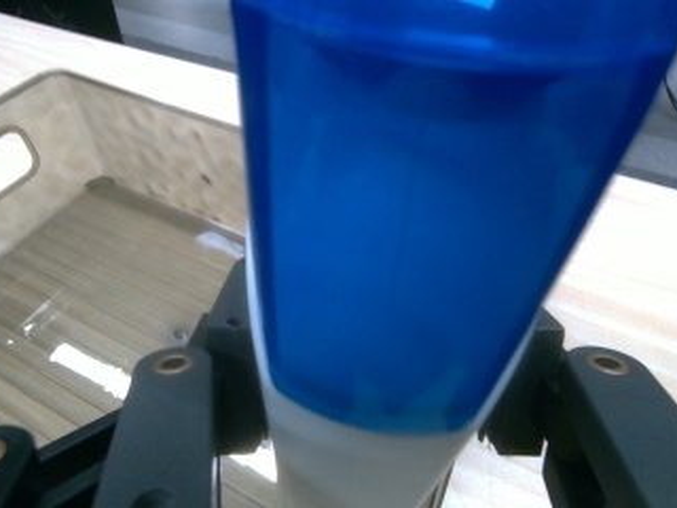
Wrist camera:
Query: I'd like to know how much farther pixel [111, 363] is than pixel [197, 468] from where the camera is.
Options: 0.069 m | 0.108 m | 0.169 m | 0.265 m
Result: 0.169 m
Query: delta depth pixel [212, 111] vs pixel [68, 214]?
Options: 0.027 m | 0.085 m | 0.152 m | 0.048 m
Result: 0.085 m
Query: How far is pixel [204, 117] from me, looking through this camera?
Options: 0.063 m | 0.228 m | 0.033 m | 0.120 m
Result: 0.228 m
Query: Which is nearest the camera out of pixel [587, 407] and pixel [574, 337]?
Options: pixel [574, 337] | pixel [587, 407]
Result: pixel [587, 407]
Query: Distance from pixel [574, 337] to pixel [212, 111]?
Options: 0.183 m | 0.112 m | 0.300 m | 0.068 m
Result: 0.300 m
